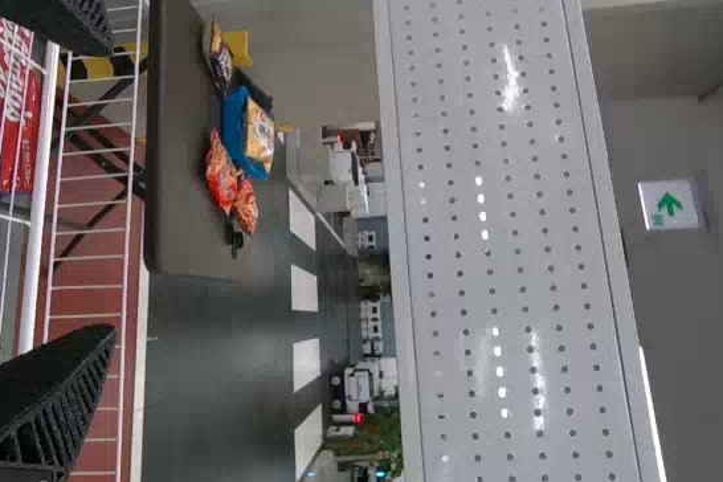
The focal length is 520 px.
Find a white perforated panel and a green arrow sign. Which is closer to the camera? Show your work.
White perforated panel: pixel (502, 192), depth ≈ 44.4 cm
Green arrow sign: pixel (670, 205), depth ≈ 224.3 cm
Depths: 44.4 < 224.3
Closer to the camera: white perforated panel
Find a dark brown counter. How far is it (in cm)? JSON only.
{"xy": [178, 138], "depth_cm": 132.7}
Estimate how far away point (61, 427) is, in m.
0.12
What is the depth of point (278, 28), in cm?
183.7
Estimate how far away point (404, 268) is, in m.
0.44
